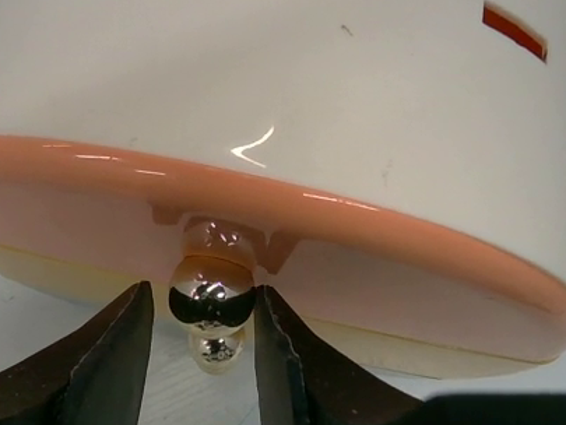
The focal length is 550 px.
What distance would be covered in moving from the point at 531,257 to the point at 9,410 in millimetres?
109

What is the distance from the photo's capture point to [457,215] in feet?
0.378

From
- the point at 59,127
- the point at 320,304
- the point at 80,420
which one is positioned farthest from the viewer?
the point at 320,304

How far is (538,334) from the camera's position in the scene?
15.0 centimetres

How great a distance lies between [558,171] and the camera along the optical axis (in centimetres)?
13.8

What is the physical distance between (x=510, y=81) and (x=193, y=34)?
0.073 metres

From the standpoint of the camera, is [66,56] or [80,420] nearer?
[80,420]

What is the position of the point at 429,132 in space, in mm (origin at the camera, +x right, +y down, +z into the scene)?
(30, -17, 118)

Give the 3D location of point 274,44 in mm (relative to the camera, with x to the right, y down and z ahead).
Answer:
(-2, -35, 116)

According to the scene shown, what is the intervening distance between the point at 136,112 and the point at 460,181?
6.8cm

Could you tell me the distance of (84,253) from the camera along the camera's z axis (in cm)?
16.1

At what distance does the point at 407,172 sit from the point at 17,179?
8.3 centimetres

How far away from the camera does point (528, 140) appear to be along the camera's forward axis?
132 mm

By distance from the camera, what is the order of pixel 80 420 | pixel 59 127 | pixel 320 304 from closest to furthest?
1. pixel 80 420
2. pixel 59 127
3. pixel 320 304

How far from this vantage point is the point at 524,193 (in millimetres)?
127

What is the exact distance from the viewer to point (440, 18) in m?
0.128

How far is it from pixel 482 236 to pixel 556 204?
29mm

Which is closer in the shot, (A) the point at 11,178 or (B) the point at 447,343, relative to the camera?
(A) the point at 11,178

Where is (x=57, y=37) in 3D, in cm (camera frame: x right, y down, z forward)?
(-5.0, -3.9, 11.9)

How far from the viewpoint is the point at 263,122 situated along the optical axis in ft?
0.357

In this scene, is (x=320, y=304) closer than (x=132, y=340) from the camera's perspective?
No

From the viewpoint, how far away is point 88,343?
97 millimetres

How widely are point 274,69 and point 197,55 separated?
0.016 meters
